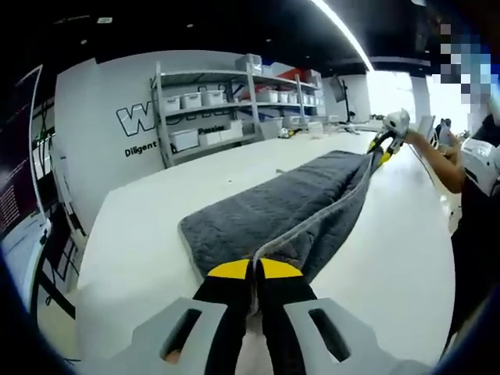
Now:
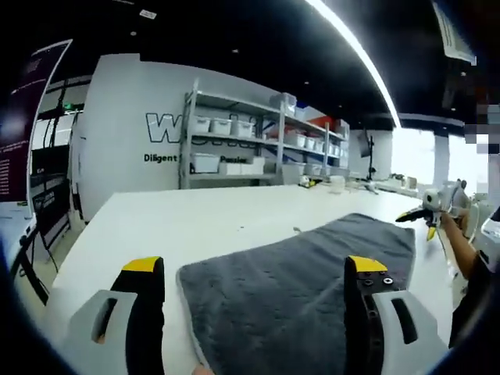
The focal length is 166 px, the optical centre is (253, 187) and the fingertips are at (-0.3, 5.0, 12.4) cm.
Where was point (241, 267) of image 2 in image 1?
[232, 207]
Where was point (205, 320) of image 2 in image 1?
[204, 251]
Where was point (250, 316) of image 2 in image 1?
[240, 239]
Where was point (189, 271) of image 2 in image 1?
[188, 220]
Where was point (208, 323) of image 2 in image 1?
[206, 252]
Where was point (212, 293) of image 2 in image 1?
[208, 230]
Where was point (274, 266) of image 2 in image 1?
[261, 201]
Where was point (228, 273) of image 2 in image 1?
[221, 213]
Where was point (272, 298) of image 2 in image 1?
[261, 223]
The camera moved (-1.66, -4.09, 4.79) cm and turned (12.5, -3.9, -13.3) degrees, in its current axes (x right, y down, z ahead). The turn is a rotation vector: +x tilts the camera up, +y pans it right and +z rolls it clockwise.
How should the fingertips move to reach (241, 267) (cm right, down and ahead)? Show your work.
In image 1: (232, 207)
Lens distortion: too large to triangulate
Depth by eye ≈ 27.6 cm
Right of the camera ≈ -2.1 cm
Down from the camera ≈ 14.6 cm
From the fingertips = (right, down, depth) − fingertips = (-2.1, 14.6, 27.6) − (-0.3, 5.0, 12.4) = (-1.8, 9.6, 15.2) cm
Between the fingers? no
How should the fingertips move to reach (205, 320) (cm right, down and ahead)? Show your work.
In image 1: (204, 251)
Lens distortion: too large to triangulate
Depth by eye ≈ 14.9 cm
Right of the camera ≈ -5.9 cm
Down from the camera ≈ 16.5 cm
From the fingertips = (right, down, depth) − fingertips = (-5.9, 16.5, 14.9) − (-0.3, 5.0, 12.4) = (-5.6, 11.5, 2.5) cm
Between the fingers? no
